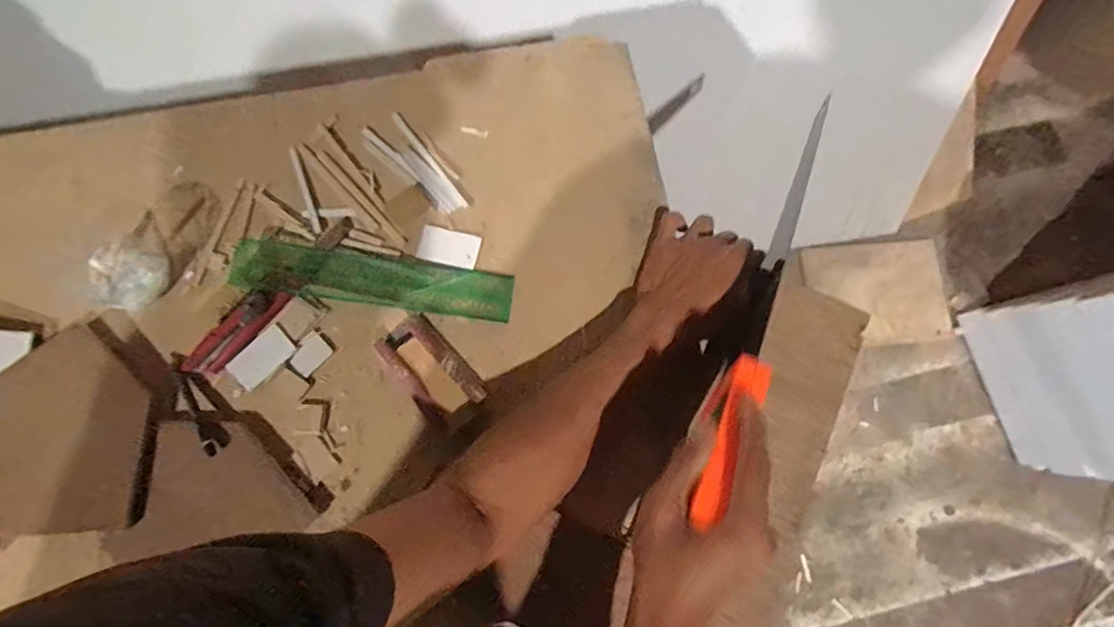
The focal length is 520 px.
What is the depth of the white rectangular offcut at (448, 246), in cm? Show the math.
Opposite edges: (419, 240), (479, 254)
Real size ≈ 5.8 cm
Apparent size = √((479 − 419)² + (254 − 240)²) = 62 px
Depth = focal length × real size ÷ apparent size = 520 × 5.8 ÷ 62 = 48.6 cm
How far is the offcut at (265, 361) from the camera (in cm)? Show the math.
Opposite edges: (236, 382), (287, 334)
Real size ≈ 6.2 cm
Apparent size = √((287 − 236)² + (382 − 334)²) = 70 px
Depth = focal length × real size ÷ apparent size = 520 × 6.2 ÷ 70 = 46.1 cm
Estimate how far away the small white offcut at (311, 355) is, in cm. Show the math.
Opposite edges: (293, 371), (327, 338)
Real size ≈ 4.2 cm
Apparent size = √((327 − 293)² + (371 − 338)²) = 47 px
Depth = focal length × real size ÷ apparent size = 520 × 4.2 ÷ 47 = 46.5 cm
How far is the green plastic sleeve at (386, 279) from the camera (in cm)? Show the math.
Opposite edges: (230, 258), (512, 297)
Real size ≈ 25.7 cm
Apparent size = √((512 − 230)² + (297 − 258)²) = 285 px
Depth = focal length × real size ÷ apparent size = 520 × 25.7 ÷ 285 = 46.9 cm
